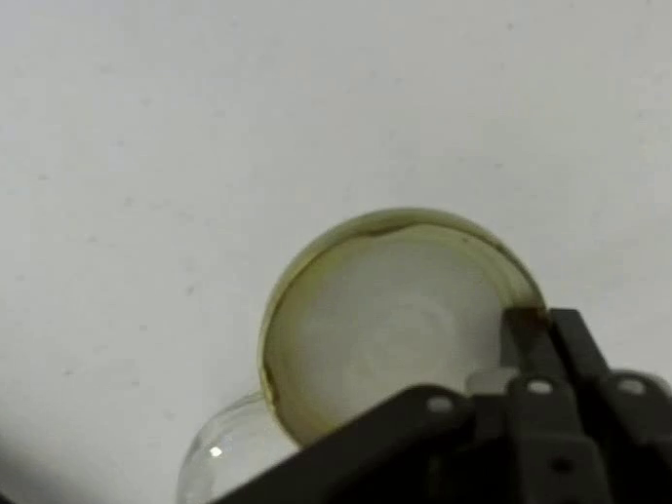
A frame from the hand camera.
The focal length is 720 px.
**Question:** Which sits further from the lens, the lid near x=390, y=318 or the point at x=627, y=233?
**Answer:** The point at x=627, y=233 sits farther back.

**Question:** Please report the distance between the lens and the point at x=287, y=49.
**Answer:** 21.3 cm or so.

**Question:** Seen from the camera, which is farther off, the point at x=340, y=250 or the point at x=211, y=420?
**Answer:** It would be the point at x=211, y=420.

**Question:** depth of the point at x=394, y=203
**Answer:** Roughly 22.9 cm.

